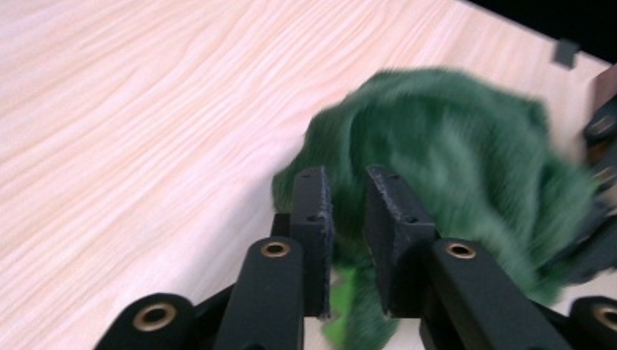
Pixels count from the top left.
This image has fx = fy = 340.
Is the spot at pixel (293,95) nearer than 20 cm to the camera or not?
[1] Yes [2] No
2
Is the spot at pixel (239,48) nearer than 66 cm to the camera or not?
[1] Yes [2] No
1
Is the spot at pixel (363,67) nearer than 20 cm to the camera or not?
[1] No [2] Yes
1
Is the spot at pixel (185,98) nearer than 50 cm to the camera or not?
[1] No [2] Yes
2
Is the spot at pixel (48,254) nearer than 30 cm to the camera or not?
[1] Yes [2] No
1
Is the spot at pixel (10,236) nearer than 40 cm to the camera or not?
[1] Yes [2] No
1
